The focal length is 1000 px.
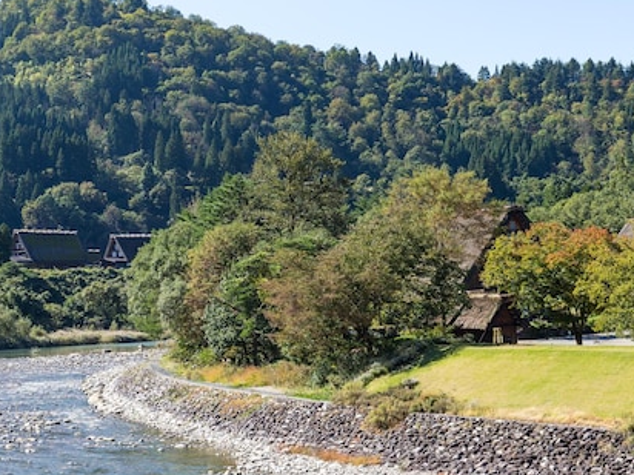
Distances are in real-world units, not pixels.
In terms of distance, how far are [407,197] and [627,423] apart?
39.6 metres

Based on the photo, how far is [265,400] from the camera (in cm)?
4743

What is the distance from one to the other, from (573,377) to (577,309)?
19.0m

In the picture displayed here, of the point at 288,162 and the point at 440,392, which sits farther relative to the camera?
the point at 288,162

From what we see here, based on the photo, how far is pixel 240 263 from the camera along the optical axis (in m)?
57.2

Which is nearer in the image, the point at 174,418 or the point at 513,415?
the point at 513,415

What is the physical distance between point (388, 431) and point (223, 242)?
2732 cm

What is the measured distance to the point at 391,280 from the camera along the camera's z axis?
49.0 meters

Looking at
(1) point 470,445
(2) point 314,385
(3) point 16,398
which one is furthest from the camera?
(3) point 16,398

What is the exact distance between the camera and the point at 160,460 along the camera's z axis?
129 feet

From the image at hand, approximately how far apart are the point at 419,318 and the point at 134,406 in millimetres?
17340

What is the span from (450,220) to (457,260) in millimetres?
6059

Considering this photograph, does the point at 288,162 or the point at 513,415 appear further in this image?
the point at 288,162

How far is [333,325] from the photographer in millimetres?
48889

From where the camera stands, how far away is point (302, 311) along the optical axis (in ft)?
160

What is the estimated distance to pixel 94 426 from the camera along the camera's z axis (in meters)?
49.6

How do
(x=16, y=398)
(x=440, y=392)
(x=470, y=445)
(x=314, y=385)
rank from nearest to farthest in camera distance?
(x=470, y=445) < (x=440, y=392) < (x=314, y=385) < (x=16, y=398)

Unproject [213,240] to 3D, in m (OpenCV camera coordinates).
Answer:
(-6.59, 0.21, 63.82)

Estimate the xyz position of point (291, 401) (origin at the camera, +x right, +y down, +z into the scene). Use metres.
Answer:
(-1.17, 7.59, 45.83)

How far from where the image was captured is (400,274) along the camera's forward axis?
165 ft

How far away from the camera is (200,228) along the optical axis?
7644 centimetres

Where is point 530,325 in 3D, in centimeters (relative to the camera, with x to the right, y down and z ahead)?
(1364, 561, 6302)

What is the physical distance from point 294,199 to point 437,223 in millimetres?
11017
